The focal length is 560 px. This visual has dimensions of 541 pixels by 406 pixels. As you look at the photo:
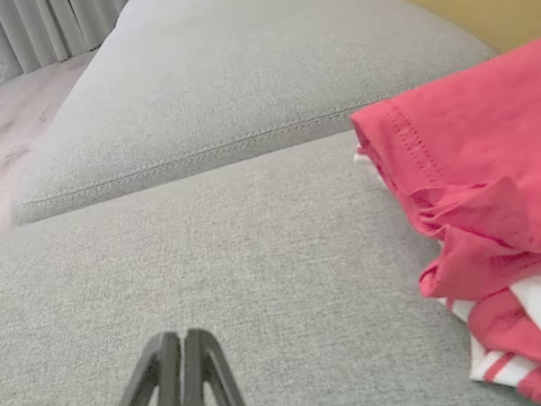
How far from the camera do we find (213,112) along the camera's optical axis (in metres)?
0.60

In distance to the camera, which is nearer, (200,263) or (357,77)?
(200,263)

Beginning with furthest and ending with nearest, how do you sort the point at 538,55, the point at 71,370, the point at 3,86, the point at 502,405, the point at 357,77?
the point at 3,86
the point at 357,77
the point at 538,55
the point at 71,370
the point at 502,405

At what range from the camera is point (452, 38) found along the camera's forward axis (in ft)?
2.12

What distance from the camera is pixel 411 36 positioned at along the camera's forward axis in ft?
2.15

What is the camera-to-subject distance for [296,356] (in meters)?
0.20

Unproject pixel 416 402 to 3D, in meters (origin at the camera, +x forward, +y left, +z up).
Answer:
(0.179, -0.047, -0.063)

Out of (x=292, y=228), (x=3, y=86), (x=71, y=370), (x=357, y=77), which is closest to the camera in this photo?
(x=71, y=370)

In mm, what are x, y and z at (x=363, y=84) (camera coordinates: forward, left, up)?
(590, -86, 111)

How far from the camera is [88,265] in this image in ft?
1.00

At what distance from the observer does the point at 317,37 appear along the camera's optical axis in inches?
27.35

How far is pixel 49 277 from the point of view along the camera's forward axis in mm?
304

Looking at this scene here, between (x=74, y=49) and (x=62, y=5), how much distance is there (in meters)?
0.25

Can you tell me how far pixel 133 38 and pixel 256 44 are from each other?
423mm

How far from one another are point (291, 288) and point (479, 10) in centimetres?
56.6

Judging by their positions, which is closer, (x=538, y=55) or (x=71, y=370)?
(x=71, y=370)

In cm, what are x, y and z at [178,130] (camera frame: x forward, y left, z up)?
(59.4, 9.6, 7.5)

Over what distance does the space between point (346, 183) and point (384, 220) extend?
54 mm

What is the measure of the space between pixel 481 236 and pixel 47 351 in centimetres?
18.2

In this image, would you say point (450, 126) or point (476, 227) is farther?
point (450, 126)

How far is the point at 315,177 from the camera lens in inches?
13.55

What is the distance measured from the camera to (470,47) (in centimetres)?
62.4
